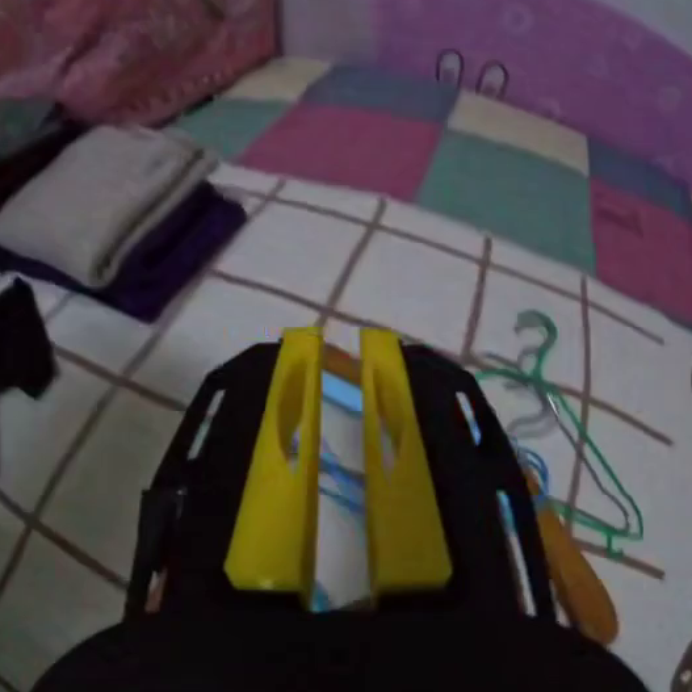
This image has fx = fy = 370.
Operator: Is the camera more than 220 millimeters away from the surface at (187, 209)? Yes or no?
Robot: Yes.
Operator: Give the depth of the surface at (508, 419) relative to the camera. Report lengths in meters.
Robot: The depth is 0.390 meters.
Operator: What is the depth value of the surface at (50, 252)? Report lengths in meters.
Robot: 0.368 meters, roughly.
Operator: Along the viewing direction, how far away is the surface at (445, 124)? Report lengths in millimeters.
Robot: The surface at (445, 124) sits about 738 millimeters away.
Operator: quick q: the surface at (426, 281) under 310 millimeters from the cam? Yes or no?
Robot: No.
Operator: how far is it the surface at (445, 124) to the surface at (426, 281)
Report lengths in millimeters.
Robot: It's about 493 millimeters.
